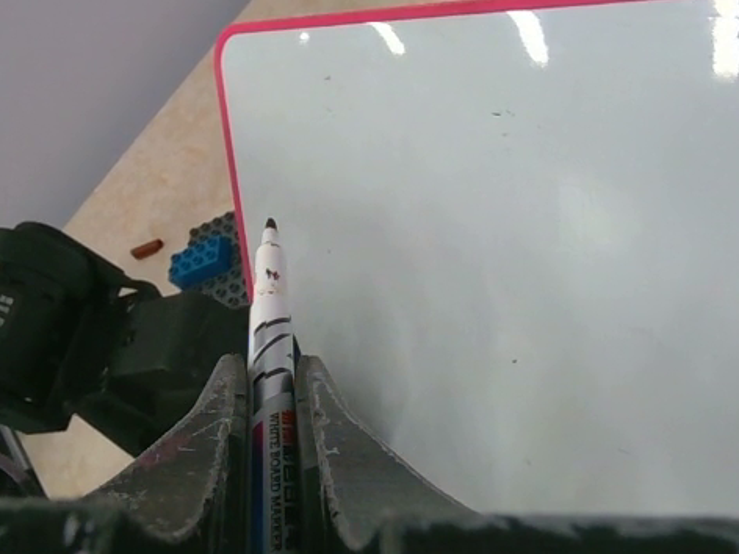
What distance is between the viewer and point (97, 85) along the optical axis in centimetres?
91.6

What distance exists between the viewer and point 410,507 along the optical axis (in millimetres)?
73

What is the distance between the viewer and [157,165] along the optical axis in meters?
0.85

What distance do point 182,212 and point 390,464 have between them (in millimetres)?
716

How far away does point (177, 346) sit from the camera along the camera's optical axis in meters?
0.26

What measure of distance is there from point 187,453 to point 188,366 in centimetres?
17.2

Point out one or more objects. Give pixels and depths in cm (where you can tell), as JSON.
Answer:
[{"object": "blue-and-black eraser block", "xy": [210, 254], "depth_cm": 64.3}, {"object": "white marker", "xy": [268, 312]}]

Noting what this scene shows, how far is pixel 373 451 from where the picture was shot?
0.09 meters

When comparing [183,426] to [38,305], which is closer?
[183,426]

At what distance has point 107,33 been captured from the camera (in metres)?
0.90

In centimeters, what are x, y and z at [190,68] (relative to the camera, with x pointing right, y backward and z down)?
(-27.1, -99.8, -31.5)

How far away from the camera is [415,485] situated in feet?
0.26

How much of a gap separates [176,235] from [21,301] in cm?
48.9

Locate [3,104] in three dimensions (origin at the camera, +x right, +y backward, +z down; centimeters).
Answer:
(-48.2, -84.4, -22.9)

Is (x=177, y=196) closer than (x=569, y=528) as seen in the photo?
No

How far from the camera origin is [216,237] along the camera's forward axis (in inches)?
25.63

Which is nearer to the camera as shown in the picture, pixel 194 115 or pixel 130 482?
pixel 130 482

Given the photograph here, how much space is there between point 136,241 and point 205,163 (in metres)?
0.12
